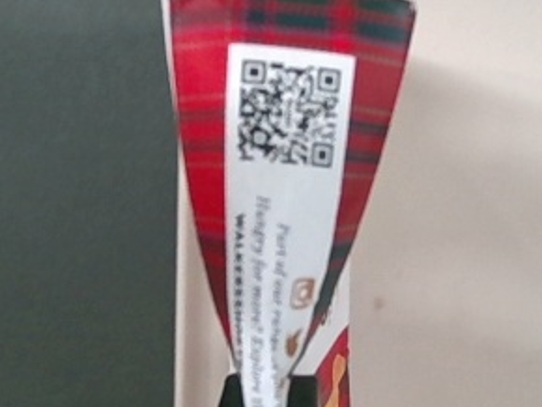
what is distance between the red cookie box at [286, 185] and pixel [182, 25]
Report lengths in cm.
~2.9 centimeters
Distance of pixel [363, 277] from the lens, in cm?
~25.2 centimeters
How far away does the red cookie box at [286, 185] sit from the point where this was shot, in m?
~0.111 meters
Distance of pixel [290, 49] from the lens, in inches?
~4.2 inches
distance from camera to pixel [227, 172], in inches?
~4.4 inches
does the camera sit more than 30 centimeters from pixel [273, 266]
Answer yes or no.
no
